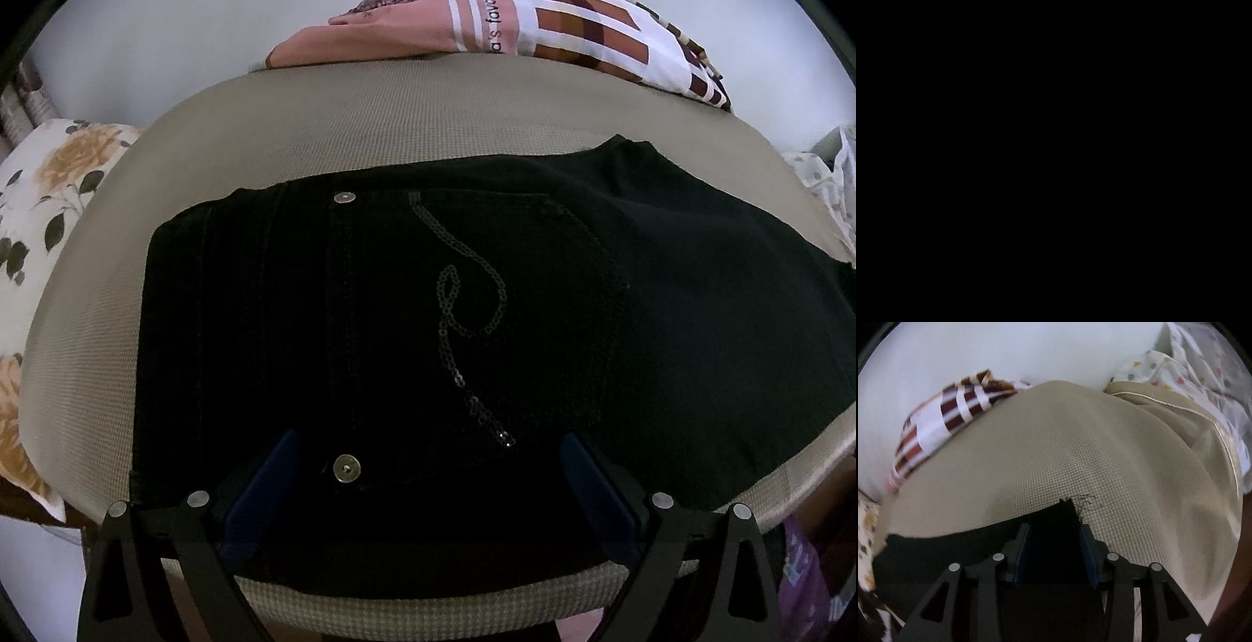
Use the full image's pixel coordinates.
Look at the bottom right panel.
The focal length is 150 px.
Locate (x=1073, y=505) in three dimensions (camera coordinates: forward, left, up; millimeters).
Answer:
(140, -18, -17)

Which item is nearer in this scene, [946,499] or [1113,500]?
[1113,500]

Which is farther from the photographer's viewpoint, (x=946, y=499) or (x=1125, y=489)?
(x=946, y=499)

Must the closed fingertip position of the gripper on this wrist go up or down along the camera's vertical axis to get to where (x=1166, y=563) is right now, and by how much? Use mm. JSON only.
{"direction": "down", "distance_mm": 28}

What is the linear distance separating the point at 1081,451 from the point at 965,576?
166mm

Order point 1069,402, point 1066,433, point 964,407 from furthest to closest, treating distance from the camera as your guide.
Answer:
point 964,407 > point 1069,402 > point 1066,433

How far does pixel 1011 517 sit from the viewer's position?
0.15 metres

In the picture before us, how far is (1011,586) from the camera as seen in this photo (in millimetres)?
63

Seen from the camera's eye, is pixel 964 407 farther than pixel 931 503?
Yes

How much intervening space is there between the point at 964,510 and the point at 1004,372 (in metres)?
0.44

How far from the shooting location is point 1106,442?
170 millimetres

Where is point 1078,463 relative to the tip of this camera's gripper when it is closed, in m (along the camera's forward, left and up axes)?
(0.036, -0.026, 0.064)

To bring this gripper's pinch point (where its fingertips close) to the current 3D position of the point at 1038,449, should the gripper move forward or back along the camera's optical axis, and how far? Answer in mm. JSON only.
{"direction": "forward", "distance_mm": 68}

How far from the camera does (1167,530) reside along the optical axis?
0.341 feet

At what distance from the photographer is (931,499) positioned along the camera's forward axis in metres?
0.23

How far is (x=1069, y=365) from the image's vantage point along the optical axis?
0.39m

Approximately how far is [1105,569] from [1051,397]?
0.984 feet

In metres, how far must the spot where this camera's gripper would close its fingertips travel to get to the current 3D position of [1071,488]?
0.04

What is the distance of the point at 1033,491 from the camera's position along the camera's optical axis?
6.44 inches

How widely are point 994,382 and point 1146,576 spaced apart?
0.48 metres

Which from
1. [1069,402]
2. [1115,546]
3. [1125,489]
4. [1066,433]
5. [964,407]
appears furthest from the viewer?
[964,407]

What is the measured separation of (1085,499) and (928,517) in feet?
0.90

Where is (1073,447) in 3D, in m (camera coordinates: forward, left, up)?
(0.179, -0.024, 0.049)

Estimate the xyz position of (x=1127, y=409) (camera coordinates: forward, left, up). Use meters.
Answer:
(0.200, -0.120, 0.127)

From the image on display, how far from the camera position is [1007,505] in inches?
6.49

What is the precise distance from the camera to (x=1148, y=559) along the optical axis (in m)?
0.10

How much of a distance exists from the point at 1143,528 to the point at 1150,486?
0.05m
